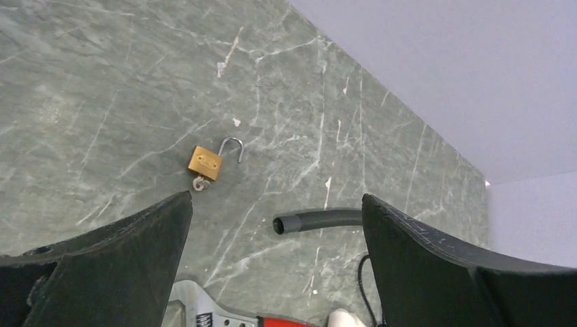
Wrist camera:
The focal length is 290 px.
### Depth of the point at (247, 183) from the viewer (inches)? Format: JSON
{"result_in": 15.2}

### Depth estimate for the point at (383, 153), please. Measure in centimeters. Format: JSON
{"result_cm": 58.6}

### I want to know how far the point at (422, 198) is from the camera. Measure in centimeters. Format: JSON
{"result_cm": 63.5}

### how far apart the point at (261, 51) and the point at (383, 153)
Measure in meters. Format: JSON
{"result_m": 0.307}

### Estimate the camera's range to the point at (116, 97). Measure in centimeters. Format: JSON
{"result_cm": 31.5}

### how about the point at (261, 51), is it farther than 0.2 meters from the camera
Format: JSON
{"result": true}

